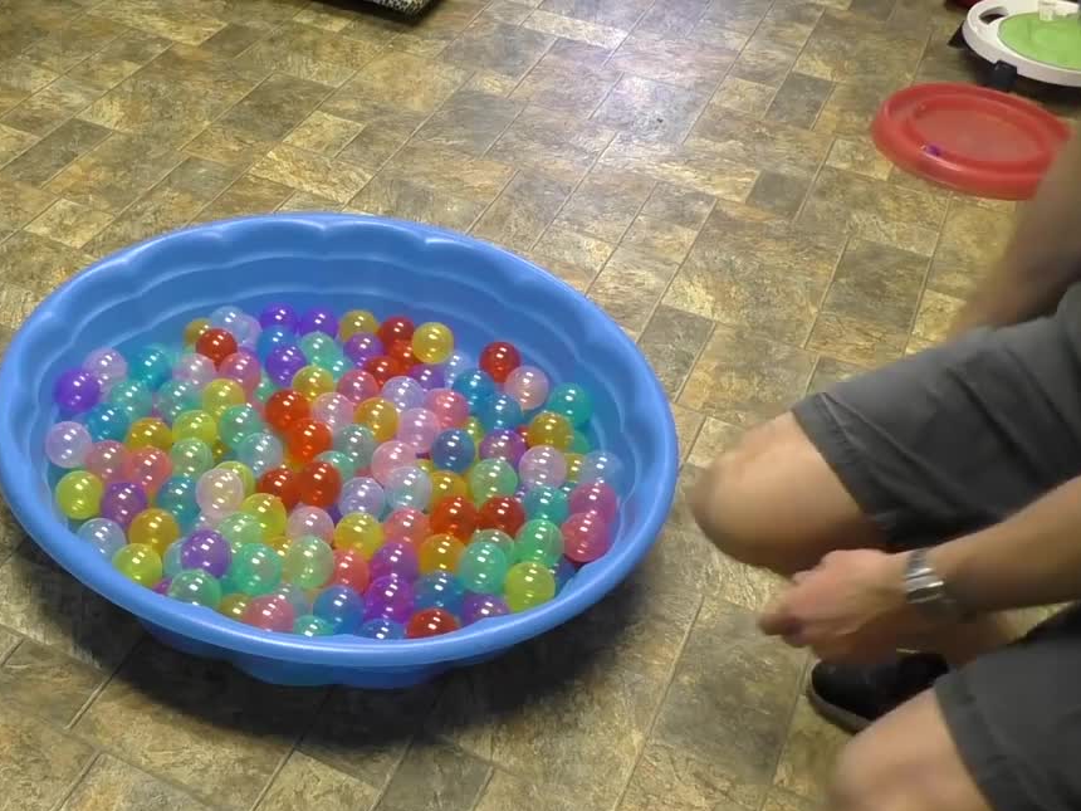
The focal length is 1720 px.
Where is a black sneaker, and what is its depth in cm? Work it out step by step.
Position in the image: (869, 688)
Edges: (810, 700), (947, 668)
Apparent size = √((947 - 810)² + (700 - 668)²) = 141 px
Physical size ≈ 19.5 cm
Depth = focal length · physical size / apparent size = 1720 · 19.5 / 141 = 237.9 cm
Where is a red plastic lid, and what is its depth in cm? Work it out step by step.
Position in the image: (969, 138)
Edges: (876, 121), (1056, 154)
Apparent size = √((1056 - 876)² + (154 - 121)²) = 183 px
Physical size ≈ 37.6 cm
Depth = focal length · physical size / apparent size = 1720 · 37.6 / 183 = 353.4 cm
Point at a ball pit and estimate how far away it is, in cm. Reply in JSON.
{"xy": [332, 446], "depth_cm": 272.8}
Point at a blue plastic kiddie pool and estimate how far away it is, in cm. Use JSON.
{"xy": [332, 282], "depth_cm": 300.5}
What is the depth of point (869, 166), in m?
3.498
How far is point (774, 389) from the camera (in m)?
2.918
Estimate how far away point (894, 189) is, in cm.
343.4
